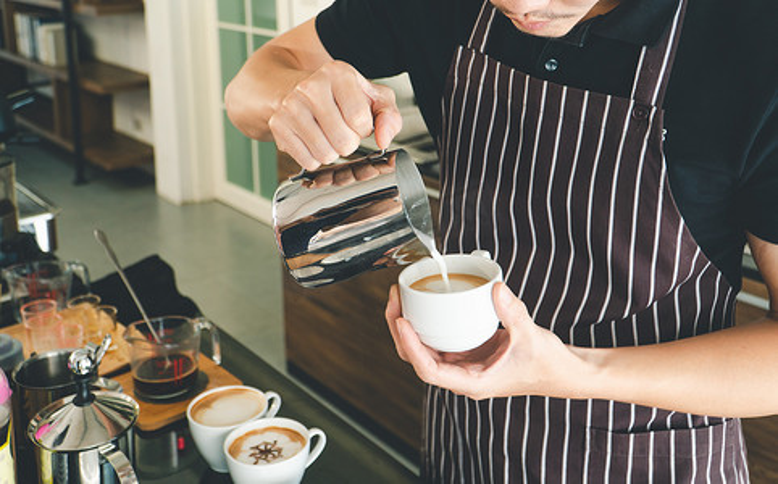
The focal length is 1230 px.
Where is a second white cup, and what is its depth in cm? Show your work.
Position in the image: (226, 418)
Endpoints: (194, 441), (268, 391)
Size in the image = √((268 − 194)² + (441 − 391)²) = 89 px
Actual size ≈ 8.6 cm
Depth = focal length × actual size ÷ size in the image = 1230 × 8.6 ÷ 89 = 118.9 cm
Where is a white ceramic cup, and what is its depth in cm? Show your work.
Position in the image: (452, 307)
Endpoints: (414, 328), (501, 270)
Size in the image = √((501 − 414)² + (328 − 270)²) = 105 px
Actual size ≈ 8.4 cm
Depth = focal length × actual size ÷ size in the image = 1230 × 8.4 ÷ 105 = 98.4 cm
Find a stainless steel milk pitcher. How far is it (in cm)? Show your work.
Position in the image: (352, 218)
Endpoints: (276, 241), (426, 196)
Size in the image = √((426 − 276)² + (241 − 196)²) = 157 px
Actual size ≈ 13.4 cm
Depth = focal length × actual size ÷ size in the image = 1230 × 13.4 ÷ 157 = 105.0 cm
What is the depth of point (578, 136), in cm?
111.6
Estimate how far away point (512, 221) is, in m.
1.173
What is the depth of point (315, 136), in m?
1.021
